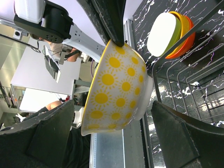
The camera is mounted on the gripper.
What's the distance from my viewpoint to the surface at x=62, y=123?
Approx. 4.5 inches.
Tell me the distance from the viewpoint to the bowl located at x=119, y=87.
Approx. 4.5 inches.
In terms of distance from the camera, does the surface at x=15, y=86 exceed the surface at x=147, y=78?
Yes.
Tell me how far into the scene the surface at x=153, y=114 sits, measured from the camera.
Approx. 5.5 inches.
